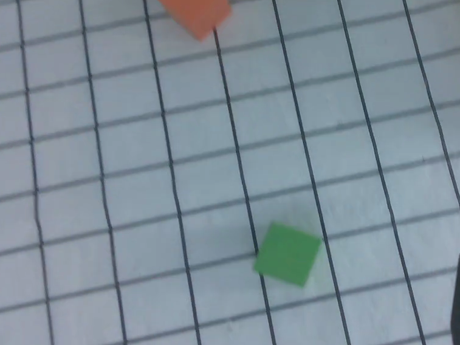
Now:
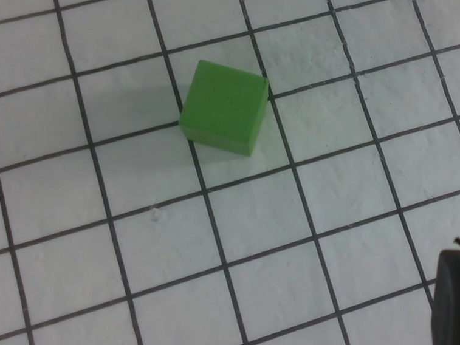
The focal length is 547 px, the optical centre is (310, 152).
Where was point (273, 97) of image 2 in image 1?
[327, 239]
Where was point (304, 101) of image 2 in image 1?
[351, 245]
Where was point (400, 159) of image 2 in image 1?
[425, 295]
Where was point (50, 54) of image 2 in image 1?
[162, 198]
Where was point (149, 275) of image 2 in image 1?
out of view
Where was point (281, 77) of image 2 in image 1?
[334, 223]
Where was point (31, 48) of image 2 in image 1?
[150, 190]
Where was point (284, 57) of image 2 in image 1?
[338, 207]
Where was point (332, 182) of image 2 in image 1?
[368, 314]
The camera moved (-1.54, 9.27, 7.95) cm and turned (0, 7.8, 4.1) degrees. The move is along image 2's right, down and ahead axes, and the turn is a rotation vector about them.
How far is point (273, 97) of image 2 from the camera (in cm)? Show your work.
Same point in image 1: (327, 239)
Lens distortion: small
Corrected for the turn = (327, 239) rotated by (0, -7.8, -4.1) degrees = (259, 241)
Disparity in y = 241 - 97 = 144 px
Pixels from centre = 241 - 152 = 89 px
Depth = (focal length · move down - pixels from centre · move ahead) / disparity = (547 · 9.27 - 89 · 7.95) / 144 = (5070.69 - 707.55) / 144 = 4363.14 / 144 = 30.3 cm
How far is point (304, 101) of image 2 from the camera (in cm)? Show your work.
Same point in image 1: (351, 245)
Lens distortion: small
Corrected for the turn = (351, 245) rotated by (0, -7.8, -4.1) degrees = (283, 244)
Disparity in y = 244 - 101 = 143 px
Pixels from centre = 244 - 152 = 92 px
Depth = (focal length · move down - pixels from centre · move ahead) / disparity = (547 · 9.27 - 92 · 7.95) / 143 = (5070.69 - 731.4) / 143 = 4339.29 / 143 = 30.3 cm
